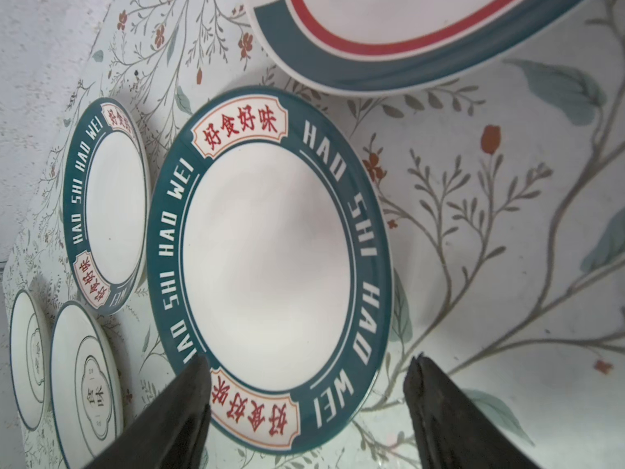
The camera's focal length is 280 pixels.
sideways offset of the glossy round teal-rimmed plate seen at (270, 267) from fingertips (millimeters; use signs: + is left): 26
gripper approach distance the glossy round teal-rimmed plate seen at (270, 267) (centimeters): 7
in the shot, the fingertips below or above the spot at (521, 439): above
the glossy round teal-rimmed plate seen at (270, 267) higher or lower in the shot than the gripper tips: higher
